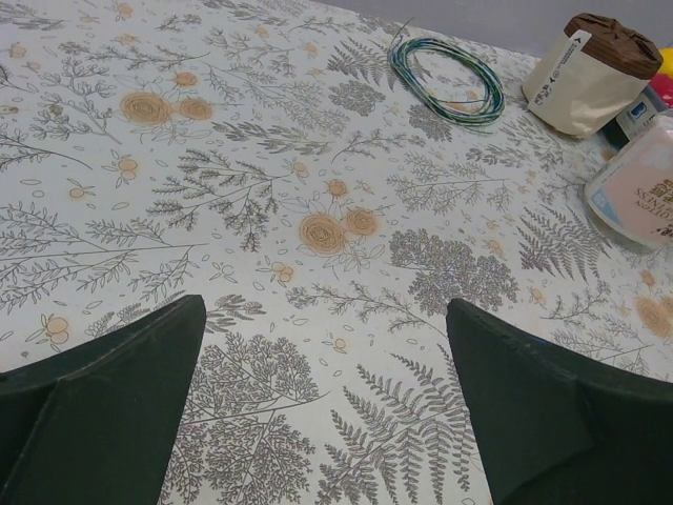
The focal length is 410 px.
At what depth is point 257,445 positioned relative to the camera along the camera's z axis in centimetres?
24.0

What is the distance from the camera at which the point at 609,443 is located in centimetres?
6.3

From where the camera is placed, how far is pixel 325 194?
1.188 feet

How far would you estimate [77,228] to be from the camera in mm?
271

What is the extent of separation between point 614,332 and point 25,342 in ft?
1.57

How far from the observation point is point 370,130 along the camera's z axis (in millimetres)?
432

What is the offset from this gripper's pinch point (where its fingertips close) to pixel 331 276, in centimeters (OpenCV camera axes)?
(0.4, -0.3, 17.0)

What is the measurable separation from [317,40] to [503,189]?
0.917 feet

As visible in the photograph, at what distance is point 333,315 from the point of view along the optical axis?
0.992ft

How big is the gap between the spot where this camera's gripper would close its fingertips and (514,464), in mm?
77

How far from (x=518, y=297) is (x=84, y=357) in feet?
1.21

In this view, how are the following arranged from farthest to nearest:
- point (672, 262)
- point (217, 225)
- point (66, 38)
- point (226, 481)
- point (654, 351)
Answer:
point (672, 262)
point (654, 351)
point (66, 38)
point (217, 225)
point (226, 481)

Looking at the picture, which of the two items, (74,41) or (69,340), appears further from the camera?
(74,41)

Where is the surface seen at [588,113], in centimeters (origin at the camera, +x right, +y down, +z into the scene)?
(34.0, -18.7, 53.2)

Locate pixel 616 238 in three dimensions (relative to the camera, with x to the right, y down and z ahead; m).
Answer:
(0.342, -0.021, 0.484)

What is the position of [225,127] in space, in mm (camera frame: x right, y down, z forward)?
(-91, -114, 364)

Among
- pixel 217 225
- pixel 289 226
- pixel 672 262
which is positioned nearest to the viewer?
pixel 217 225

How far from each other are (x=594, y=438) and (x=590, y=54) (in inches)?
22.75

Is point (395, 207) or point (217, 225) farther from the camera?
point (395, 207)

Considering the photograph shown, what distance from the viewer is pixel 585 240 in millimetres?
459

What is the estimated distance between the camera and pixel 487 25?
0.65 m

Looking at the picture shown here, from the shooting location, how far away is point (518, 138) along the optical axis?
0.53 m

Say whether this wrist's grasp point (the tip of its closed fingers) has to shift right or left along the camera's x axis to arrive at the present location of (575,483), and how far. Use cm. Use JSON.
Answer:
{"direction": "right", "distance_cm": 4.6}

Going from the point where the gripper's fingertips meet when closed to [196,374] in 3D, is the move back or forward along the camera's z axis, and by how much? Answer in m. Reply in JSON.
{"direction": "forward", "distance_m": 0.100}

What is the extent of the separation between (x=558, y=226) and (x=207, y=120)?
15.15 inches

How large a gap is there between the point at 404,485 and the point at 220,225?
0.22 meters

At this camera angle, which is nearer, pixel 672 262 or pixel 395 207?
pixel 395 207
